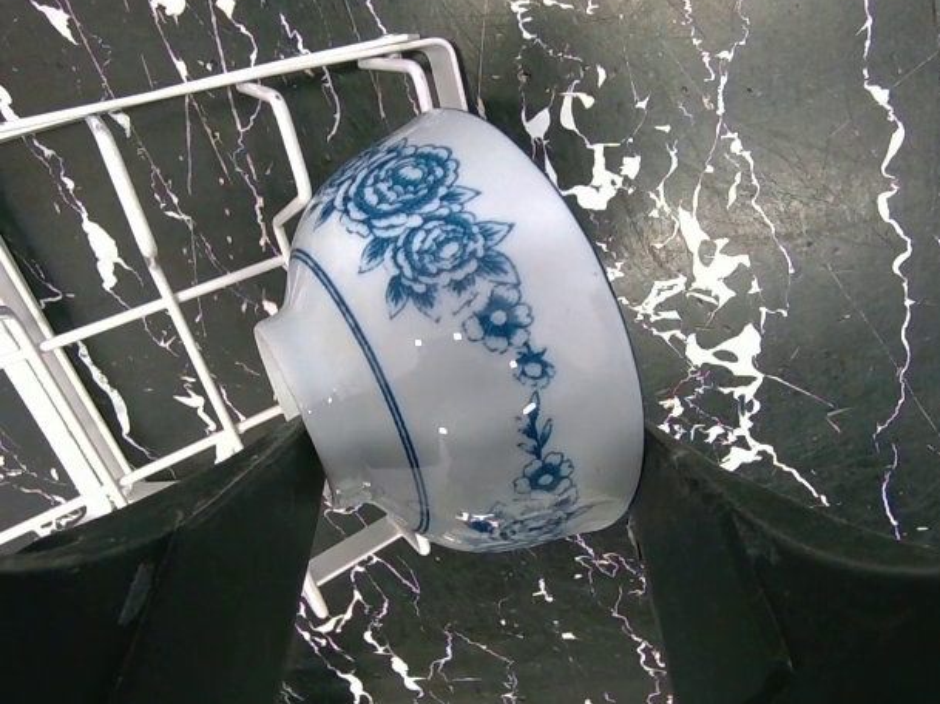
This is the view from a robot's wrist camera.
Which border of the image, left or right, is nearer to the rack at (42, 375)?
left
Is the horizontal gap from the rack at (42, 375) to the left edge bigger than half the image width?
no
